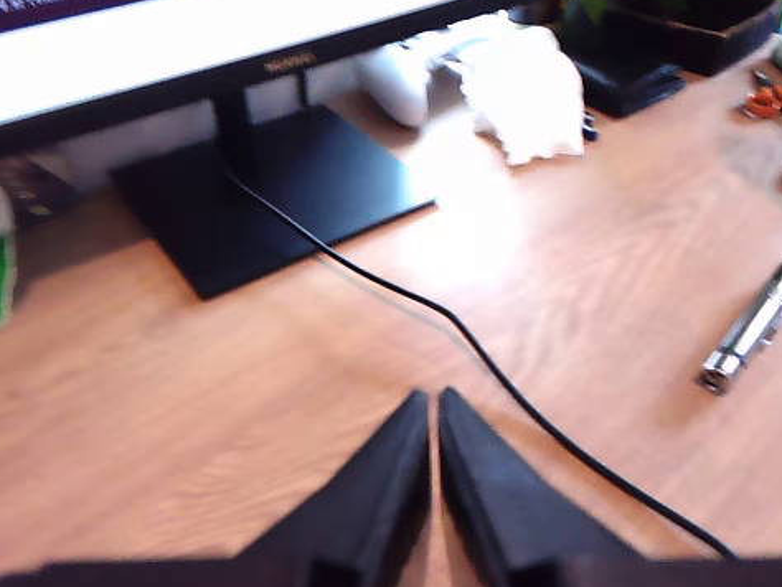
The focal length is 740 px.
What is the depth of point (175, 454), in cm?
36.1
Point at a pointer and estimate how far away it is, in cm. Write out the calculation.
Pixel: (756, 325)
Edges: (739, 315), (772, 340)
Size in the image = √((772 - 739)² + (340 - 315)²) = 41 px
Physical size ≈ 2.3 cm
Distance from the camera = focal length × physical size / size in the image = 740 × 2.3 / 41 = 41.5 cm
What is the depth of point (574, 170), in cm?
56.0
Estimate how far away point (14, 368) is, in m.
0.41
